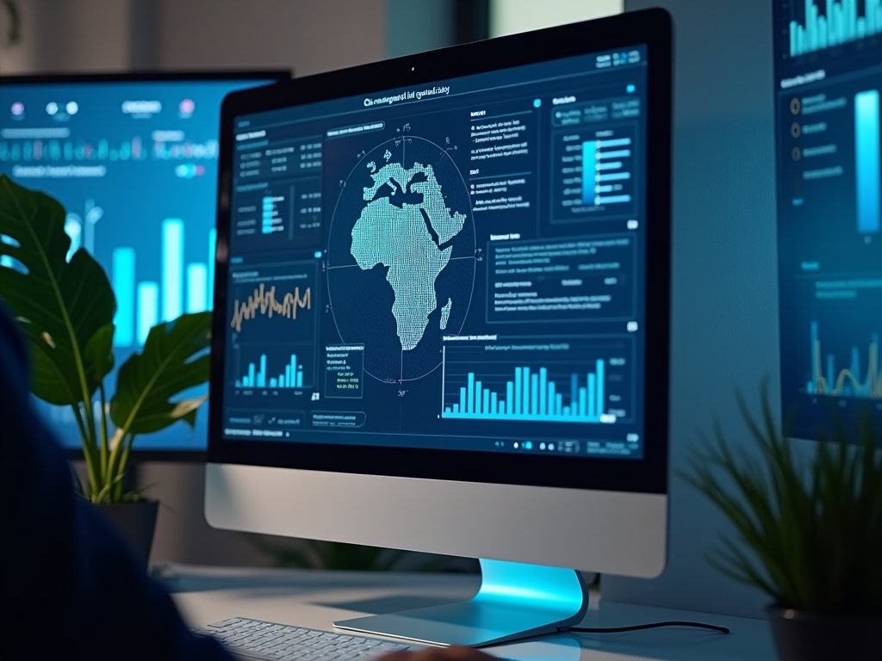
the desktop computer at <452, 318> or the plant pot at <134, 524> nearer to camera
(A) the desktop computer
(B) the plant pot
A
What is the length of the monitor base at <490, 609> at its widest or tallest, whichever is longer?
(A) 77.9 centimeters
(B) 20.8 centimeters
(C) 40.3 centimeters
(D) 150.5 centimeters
B
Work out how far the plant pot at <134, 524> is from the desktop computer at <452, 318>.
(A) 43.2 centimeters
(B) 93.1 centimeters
A
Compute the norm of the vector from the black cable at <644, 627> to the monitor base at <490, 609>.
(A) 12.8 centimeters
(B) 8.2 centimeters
A
